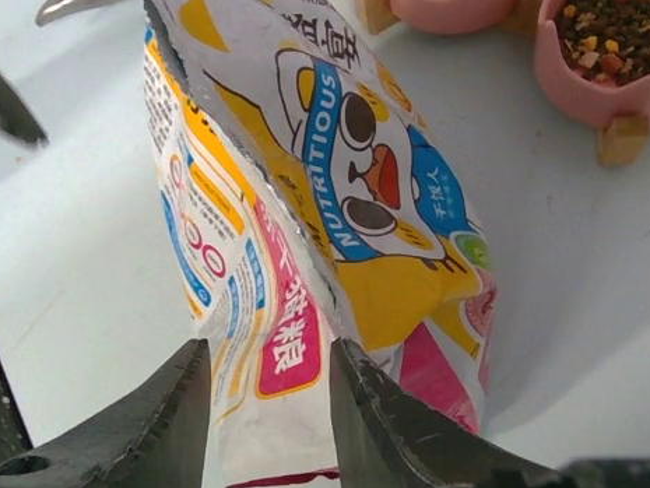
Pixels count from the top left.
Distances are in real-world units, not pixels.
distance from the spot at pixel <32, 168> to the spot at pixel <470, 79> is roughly 39cm
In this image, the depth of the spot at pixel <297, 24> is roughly 32cm.
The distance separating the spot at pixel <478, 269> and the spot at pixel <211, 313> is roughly 14cm.
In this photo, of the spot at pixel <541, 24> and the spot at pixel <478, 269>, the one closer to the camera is the spot at pixel <478, 269>.
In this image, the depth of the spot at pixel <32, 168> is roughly 53cm.
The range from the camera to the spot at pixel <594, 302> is 42cm.
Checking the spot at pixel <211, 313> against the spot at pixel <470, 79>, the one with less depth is the spot at pixel <211, 313>.
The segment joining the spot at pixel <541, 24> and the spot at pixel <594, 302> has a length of 19cm.
